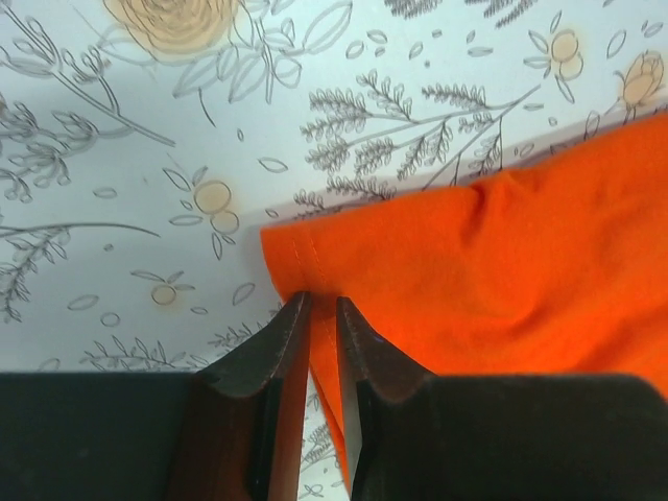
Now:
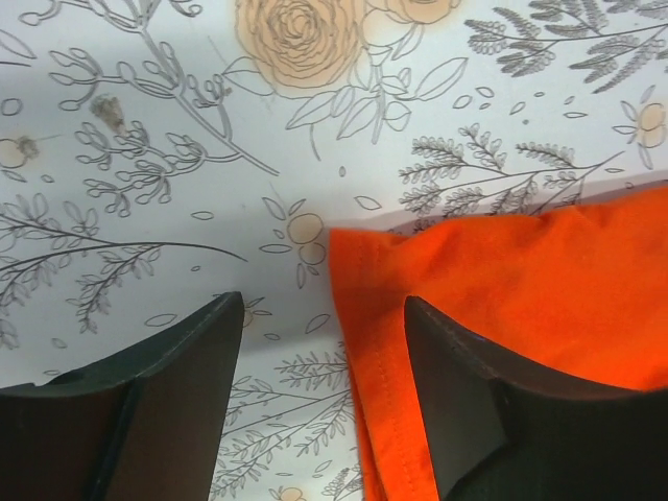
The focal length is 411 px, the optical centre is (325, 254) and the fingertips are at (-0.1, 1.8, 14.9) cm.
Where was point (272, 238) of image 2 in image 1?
[181, 210]
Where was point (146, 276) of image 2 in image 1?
[60, 259]
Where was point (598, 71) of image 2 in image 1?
[496, 3]
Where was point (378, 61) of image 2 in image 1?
[257, 16]
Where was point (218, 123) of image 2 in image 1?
[103, 97]
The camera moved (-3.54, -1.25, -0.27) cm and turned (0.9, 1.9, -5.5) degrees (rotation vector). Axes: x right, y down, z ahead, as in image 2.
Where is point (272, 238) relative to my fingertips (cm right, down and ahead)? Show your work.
In image 1: (181, 210)
Lens distortion: small
With the camera's turn undone = (181, 210) rotated by (-0.9, -1.9, 5.5) degrees = (170, 202)
Shift in x = 170 - 272 = -102 px
Pixels from centre = 170 - 325 = -155 px
Depth = (focal length * move right - pixels from centre * move ahead) / shift = (411 * (-3.54) - (-155) * (-0.27)) / (-102) = (-1454.94 - 41.85) / (-102) = -1496.79 / (-102) = 14.7 cm
Right of the camera = (x - centre x) * depth / focal length = (272 - 325) * 14.7 / 411 = -1.9 cm
Down from the camera = (y - centre y) * depth / focal length = (238 - 254) * 14.7 / 411 = -0.6 cm
From the fingertips = (right, down, depth) - fingertips = (-1.9, -0.6, 14.7) - (-0.1, 1.8, 14.9) = (-1.8, -2.4, -0.2) cm
Is that point where the fingertips would close? no
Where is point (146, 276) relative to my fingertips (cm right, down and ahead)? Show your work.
In image 1: (60, 259)
Lens distortion: small
With the camera's turn undone = (60, 259) rotated by (-0.9, -1.9, 5.5) degrees = (41, 239)
Shift in x = 41 - 146 = -105 px
Pixels from centre = 41 - 325 = -284 px
Depth = (focal length * move right - pixels from centre * move ahead) / shift = (411 * (-3.54) - (-284) * (-0.27)) / (-105) = (-1454.94 - 76.68) / (-105) = -1531.62 / (-105) = 14.6 cm
Right of the camera = (x - centre x) * depth / focal length = (146 - 325) * 14.6 / 411 = -6.4 cm
Down from the camera = (y - centre y) * depth / focal length = (276 - 254) * 14.6 / 411 = 0.8 cm
From the fingertips = (right, down, depth) - fingertips = (-6.4, 0.8, 14.6) - (-0.1, 1.8, 14.9) = (-6.3, -1.0, -0.3) cm
Is that point where the fingertips would close? no
